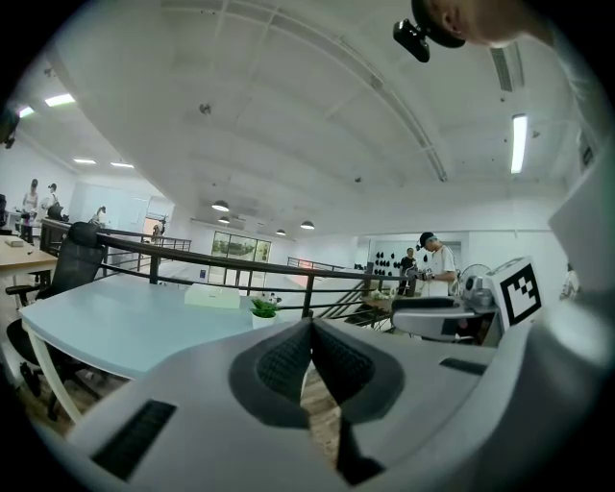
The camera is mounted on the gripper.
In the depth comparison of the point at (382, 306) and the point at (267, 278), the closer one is the point at (382, 306).
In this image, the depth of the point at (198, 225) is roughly 6.25 metres.
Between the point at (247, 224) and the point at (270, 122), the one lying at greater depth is the point at (247, 224).
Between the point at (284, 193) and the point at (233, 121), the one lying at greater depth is the point at (284, 193).
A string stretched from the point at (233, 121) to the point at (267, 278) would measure 7.91 metres.
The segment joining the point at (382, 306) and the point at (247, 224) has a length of 6.79 metres.
